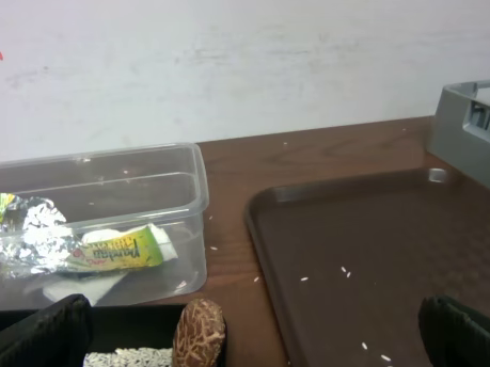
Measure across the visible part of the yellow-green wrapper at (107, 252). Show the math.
Physical size: about 6.7 cm
Endpoints: (66, 258), (158, 245)
Size in pixels = sqrt((158 - 66)^2 + (258 - 245)^2) = 93 px
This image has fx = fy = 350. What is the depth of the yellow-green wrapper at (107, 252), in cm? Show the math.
Depth = focal length * physical size / size in pixels = 350 * 6.7 / 93 = 25.2 cm
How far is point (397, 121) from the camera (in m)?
0.675
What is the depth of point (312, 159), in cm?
53.9
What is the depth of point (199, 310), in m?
0.229
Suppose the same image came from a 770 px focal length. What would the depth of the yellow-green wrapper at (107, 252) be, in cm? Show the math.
Depth = focal length * physical size / size in pixels = 770 * 6.7 / 93 = 55.5 cm
